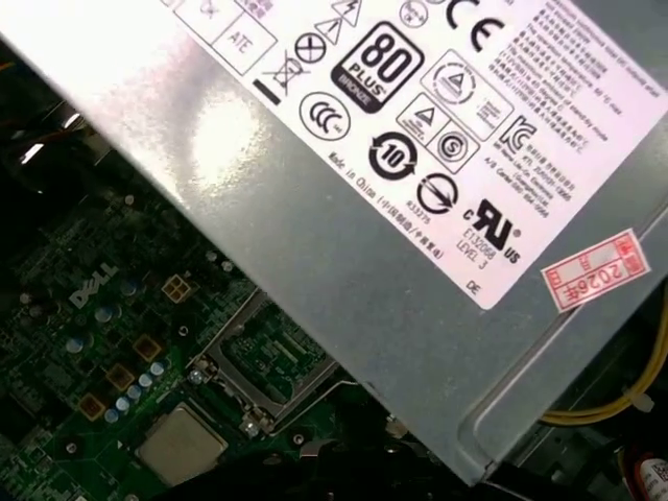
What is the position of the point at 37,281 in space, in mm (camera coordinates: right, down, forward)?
(-140, 12, 194)

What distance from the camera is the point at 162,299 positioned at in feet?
0.644

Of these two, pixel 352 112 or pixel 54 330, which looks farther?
pixel 54 330

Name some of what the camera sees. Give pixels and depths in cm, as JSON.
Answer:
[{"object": "cpu", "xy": [180, 444], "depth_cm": 19.0}, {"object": "labelled power supply", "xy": [365, 209], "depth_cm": 5.8}]

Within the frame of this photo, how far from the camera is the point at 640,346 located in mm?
206

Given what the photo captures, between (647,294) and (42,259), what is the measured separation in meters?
0.228

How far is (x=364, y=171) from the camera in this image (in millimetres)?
58

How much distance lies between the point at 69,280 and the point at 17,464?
0.089 meters

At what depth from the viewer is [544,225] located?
5.9 cm

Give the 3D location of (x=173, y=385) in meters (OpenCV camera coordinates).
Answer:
(-0.075, 0.061, 0.194)

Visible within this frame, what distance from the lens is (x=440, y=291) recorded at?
0.058 m

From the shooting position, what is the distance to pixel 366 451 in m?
0.105

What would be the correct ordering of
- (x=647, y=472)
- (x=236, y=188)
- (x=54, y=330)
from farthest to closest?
(x=54, y=330) → (x=647, y=472) → (x=236, y=188)

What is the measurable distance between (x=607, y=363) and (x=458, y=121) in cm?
20.7

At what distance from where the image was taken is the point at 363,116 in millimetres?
59

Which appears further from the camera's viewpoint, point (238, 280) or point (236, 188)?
point (238, 280)

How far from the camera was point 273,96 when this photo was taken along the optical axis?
2.29 inches
